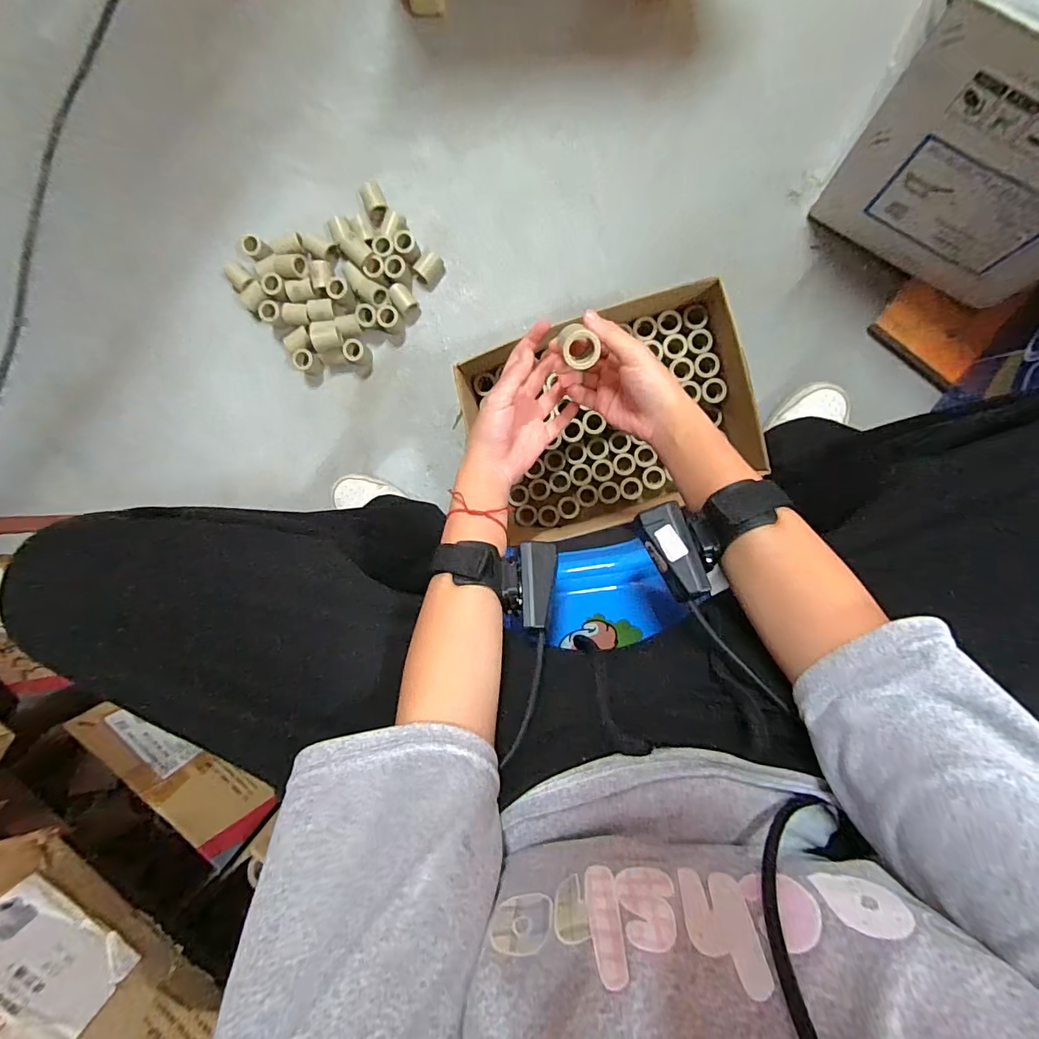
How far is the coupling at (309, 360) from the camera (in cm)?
66.0
